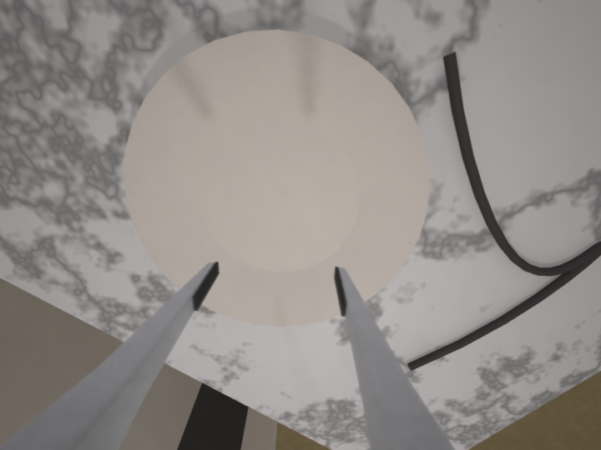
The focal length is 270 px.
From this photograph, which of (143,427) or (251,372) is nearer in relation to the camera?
(251,372)

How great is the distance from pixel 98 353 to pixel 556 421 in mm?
2389

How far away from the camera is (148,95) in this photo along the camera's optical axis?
0.160 meters

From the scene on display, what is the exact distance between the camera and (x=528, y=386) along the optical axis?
0.894 feet

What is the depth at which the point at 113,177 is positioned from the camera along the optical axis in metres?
0.195

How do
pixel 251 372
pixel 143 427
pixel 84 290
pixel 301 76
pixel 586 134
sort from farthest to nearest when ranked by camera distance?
pixel 143 427 → pixel 251 372 → pixel 84 290 → pixel 586 134 → pixel 301 76

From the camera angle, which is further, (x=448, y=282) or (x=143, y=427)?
(x=143, y=427)

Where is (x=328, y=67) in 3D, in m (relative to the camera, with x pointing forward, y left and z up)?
(0.156, -0.016, 0.090)

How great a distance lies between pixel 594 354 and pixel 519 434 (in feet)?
6.943

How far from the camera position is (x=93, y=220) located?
0.207 meters

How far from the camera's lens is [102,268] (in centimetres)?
22.3

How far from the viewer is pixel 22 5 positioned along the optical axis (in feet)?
0.517

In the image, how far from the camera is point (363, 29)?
16.2cm

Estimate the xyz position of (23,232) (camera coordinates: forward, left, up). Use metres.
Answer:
(0.211, 0.215, -0.006)

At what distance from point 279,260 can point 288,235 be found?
0.075 feet

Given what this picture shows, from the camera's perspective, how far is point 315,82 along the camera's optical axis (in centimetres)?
16.1

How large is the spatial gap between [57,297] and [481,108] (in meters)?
0.360

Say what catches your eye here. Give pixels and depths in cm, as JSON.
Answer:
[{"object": "plate", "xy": [276, 175], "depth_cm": 19.0}]
